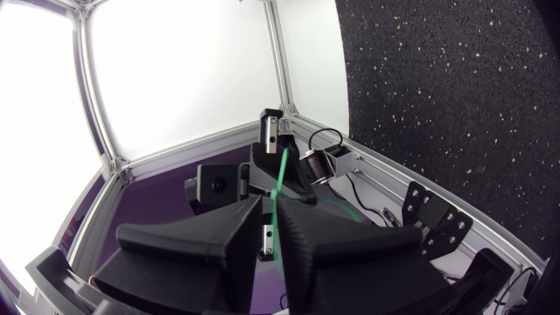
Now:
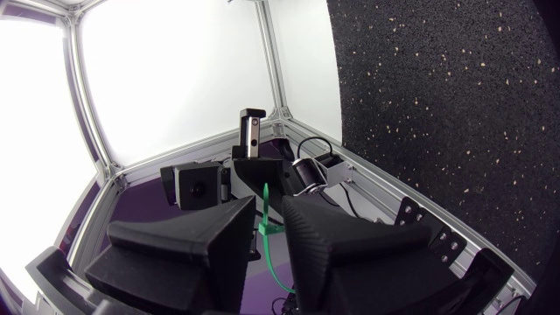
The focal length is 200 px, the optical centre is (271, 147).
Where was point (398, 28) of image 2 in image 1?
[402, 25]
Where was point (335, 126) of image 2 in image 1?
[341, 120]
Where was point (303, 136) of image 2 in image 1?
[309, 130]
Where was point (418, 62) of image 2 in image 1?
[420, 55]
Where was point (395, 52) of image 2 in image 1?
[399, 47]
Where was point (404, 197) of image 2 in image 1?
[411, 182]
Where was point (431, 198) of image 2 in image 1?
[437, 181]
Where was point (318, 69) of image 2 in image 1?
[326, 65]
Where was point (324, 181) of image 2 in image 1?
[332, 173]
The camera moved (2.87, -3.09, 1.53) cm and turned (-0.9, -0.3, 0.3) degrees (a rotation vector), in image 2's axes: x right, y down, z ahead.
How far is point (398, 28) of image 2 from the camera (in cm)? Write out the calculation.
Match in image 1: (402, 25)
Lens distortion: too large to triangulate
Depth ≈ 22.0 cm
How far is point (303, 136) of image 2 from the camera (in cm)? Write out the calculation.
Match in image 1: (309, 130)
Lens distortion: small
Corrected for the turn = (309, 130) rotated by (0.9, 0.3, -0.3) degrees = (310, 127)
Shift in y = 127 − 136 = -9 px, too small to triangulate
Depth ≈ 65.0 cm
